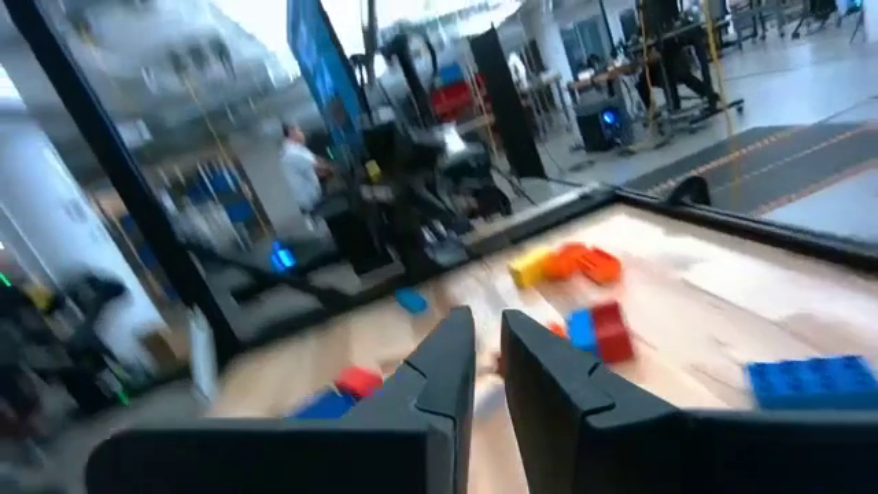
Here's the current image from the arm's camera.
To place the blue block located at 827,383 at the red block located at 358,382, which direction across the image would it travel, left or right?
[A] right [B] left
B

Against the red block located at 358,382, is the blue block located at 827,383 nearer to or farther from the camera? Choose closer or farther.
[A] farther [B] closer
B

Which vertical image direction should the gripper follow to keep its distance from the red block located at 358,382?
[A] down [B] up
B

